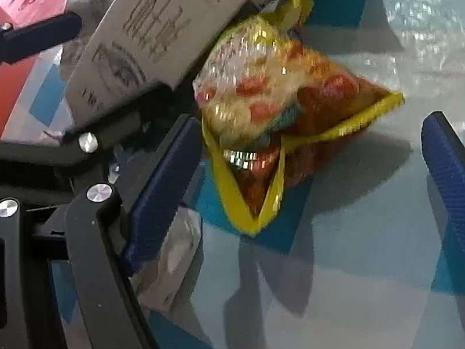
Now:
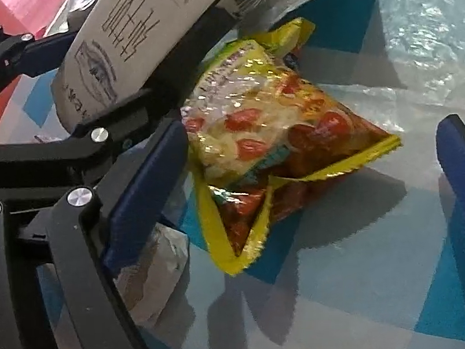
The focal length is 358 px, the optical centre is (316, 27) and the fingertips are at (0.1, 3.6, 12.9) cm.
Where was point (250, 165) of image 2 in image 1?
[262, 127]
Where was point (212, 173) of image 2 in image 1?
[227, 139]
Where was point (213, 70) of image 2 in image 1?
[222, 44]
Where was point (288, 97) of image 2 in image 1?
[294, 63]
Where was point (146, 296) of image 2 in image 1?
[161, 278]
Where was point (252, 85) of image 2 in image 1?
[259, 55]
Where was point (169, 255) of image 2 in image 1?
[182, 233]
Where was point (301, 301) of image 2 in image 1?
[317, 268]
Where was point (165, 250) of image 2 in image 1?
[179, 228]
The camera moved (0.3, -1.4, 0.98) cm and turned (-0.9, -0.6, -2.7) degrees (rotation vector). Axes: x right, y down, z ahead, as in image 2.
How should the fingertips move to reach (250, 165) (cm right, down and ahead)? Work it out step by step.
Same point in image 1: (262, 127)
Lens distortion: too large to triangulate
Estimated depth ≈ 11.2 cm
Right of the camera ≈ -2.2 cm
Down from the camera ≈ 4.6 cm
Offset = (right, down, depth) − fingertips = (-2.2, 4.6, 11.2) − (0.1, 3.6, 12.9) = (-2.3, 1.0, -1.7) cm
Would closing now pinch that exact spot? maybe
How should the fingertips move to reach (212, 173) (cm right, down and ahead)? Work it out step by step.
Same point in image 1: (227, 139)
Lens distortion: too large to triangulate
Estimated depth ≈ 11.4 cm
Right of the camera ≈ -3.6 cm
Down from the camera ≈ 5.1 cm
Offset = (right, down, depth) − fingertips = (-3.6, 5.1, 11.4) − (0.1, 3.6, 12.9) = (-3.7, 1.5, -1.5) cm
Would closing now pinch that exact spot? maybe
